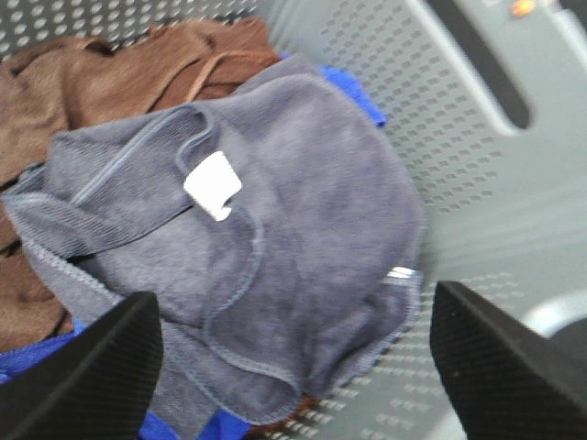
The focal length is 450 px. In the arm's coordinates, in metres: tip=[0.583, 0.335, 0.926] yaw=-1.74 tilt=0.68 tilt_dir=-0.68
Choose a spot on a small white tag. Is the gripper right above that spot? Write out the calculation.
Small white tag: at (213, 182)
Going straight down, the gripper lands at: (194, 309)
Error right in the picture ≈ -0.003 m
Error up in the picture ≈ 0.058 m
Picture right, in the arm's axes = (cos(yaw), sin(yaw)) = (cos(-1.74), sin(-1.74)) = (-0.168, -0.986)
Picture up, in the arm's axes = (-sin(yaw), cos(yaw)) = (0.986, -0.168)
Move = error right × picture right + error up × picture up = -0.003 × (-0.168, -0.986) + 0.058 × (0.986, -0.168) = (0.058, -0.007) m
New position = tip + move = (0.583, 0.335) + (0.058, -0.007) = (0.641, 0.328) m
Distance to move = √(0.058² + (-0.007)²) = 0.058 m
Lined up (within 0.02 m)? 0.058 ≥ 0.02, so no
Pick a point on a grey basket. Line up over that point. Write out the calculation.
Grey basket: at (480, 89)
Going straight down, the gripper lands at: (194, 309)
Error right in the picture ≈ 0.160 m
Error up in the picture ≈ 0.136 m
Picture right, in the arm's axes = (cos(yaw), sin(yaw)) = (cos(-1.74), sin(-1.74)) = (-0.168, -0.986)
Picture up, in the arm's axes = (-sin(yaw), cos(yaw)) = (0.986, -0.168)
Move = error right × picture right + error up × picture up = 0.160 × (-0.168, -0.986) + 0.136 × (0.986, -0.168) = (0.107, -0.181) m
New position = tip + move = (0.583, 0.335) + (0.107, -0.181) = (0.690, 0.154) m
Distance to move = √(0.107² + (-0.181)²) = 0.210 m
Already lined up (within 0.02 m)? 0.210 ≥ 0.02, so no
